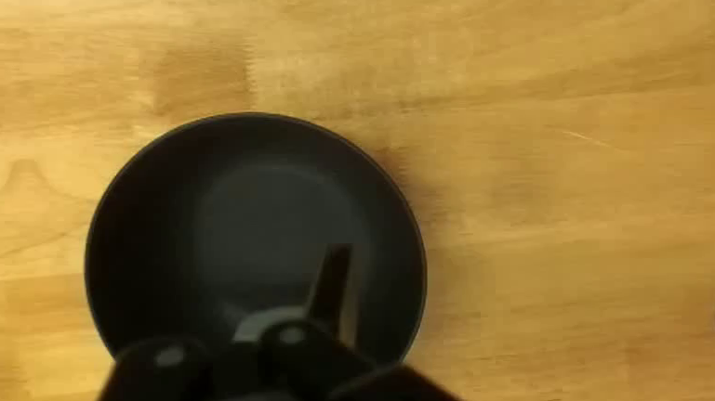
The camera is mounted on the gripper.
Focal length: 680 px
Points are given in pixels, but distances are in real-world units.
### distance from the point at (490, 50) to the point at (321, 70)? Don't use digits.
Ten centimetres

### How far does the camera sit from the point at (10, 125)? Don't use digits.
Forty-one centimetres

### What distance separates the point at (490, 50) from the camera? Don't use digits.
Thirty-eight centimetres

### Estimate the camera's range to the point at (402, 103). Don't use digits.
Thirty-nine centimetres

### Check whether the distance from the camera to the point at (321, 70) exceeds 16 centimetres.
Yes

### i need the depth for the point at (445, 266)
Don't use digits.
Forty-one centimetres

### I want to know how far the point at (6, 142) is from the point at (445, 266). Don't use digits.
Twenty-six centimetres

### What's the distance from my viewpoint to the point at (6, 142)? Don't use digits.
Forty-one centimetres

